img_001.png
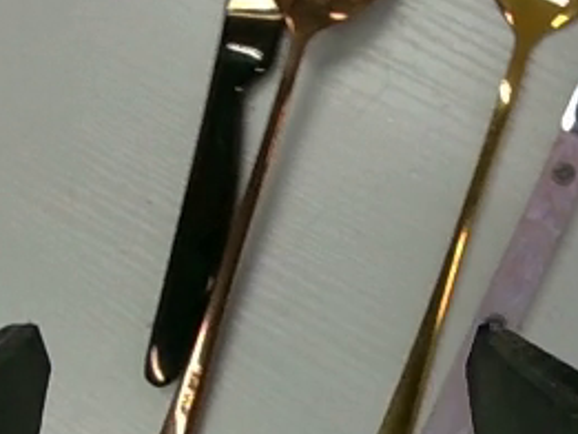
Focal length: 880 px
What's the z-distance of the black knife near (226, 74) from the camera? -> 10.6 inches
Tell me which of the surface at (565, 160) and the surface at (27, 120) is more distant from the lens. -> The surface at (27, 120)
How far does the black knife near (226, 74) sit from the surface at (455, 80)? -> 2.7 inches
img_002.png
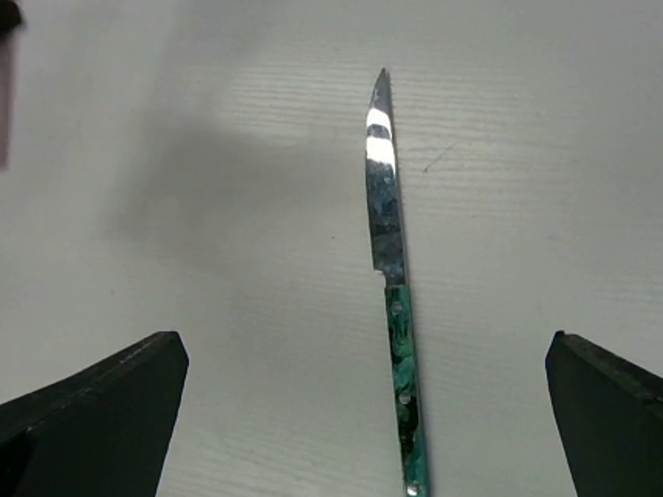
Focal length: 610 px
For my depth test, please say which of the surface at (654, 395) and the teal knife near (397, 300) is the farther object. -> The teal knife near (397, 300)
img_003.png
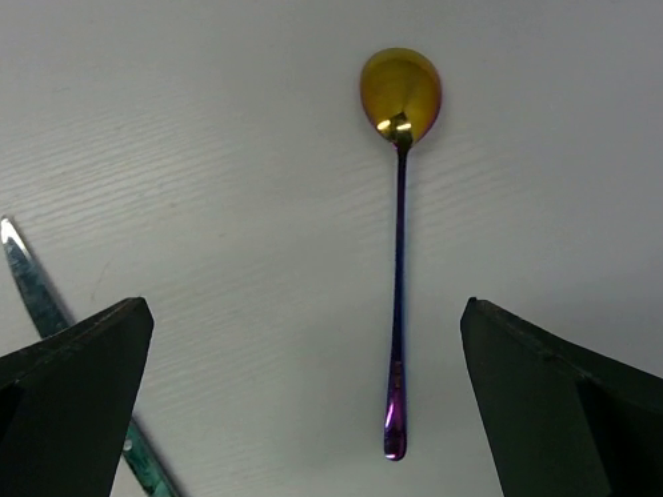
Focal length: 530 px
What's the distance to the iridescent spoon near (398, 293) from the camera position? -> 10.4 inches
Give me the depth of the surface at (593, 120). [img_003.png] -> 10.4 inches
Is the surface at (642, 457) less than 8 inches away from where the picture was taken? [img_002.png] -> Yep
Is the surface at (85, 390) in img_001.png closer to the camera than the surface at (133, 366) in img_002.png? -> Nope
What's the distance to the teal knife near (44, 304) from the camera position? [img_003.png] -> 10.3 inches
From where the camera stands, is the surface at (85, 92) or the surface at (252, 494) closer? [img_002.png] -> The surface at (252, 494)
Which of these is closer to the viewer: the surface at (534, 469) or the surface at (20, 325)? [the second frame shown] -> The surface at (534, 469)
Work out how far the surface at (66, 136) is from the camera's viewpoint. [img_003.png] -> 10.3 inches
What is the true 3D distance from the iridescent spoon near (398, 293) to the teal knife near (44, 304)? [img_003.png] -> 7.1 inches
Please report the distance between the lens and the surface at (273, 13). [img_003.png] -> 10.3 inches
